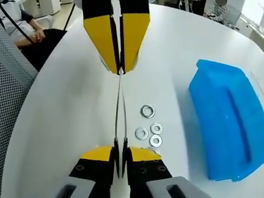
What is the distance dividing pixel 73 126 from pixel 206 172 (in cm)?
18.0

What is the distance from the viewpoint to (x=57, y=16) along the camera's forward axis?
206.4 cm

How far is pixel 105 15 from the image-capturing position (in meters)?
0.077

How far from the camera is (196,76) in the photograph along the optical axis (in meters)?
0.175

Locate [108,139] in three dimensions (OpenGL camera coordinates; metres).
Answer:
(-0.027, -0.047, -0.143)

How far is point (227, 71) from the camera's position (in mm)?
179

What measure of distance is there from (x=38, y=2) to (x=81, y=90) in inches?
142.47

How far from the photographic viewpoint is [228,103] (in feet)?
0.631

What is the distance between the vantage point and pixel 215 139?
0.126m

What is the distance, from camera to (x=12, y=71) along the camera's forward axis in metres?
0.142

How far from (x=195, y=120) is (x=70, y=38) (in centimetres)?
30.6

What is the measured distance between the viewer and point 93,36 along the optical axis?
84mm

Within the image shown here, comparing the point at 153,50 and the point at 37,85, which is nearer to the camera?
the point at 37,85

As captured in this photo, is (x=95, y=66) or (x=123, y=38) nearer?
(x=123, y=38)

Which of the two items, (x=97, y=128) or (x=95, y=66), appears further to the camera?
(x=95, y=66)

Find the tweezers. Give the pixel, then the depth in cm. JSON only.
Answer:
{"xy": [120, 101], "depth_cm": 17.4}

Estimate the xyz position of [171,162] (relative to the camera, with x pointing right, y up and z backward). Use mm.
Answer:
(48, -75, -134)

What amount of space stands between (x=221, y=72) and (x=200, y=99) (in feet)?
0.245
